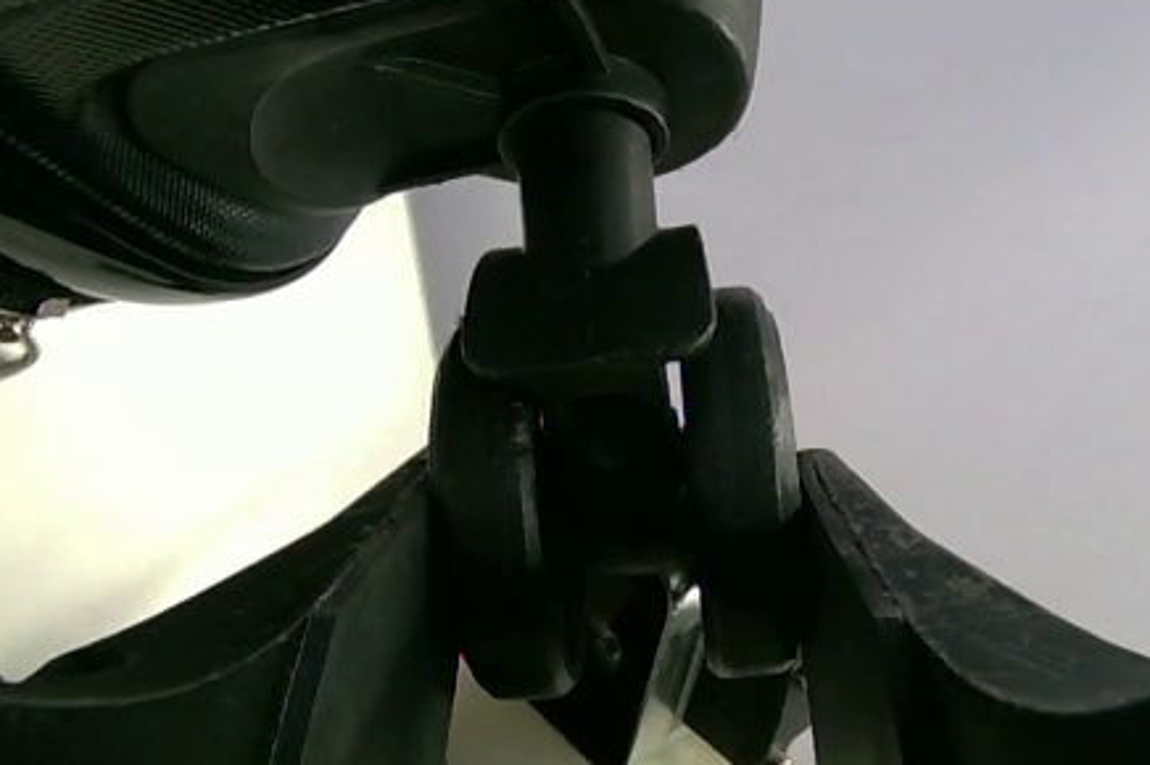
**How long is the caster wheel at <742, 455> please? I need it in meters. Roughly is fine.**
~0.05 meters

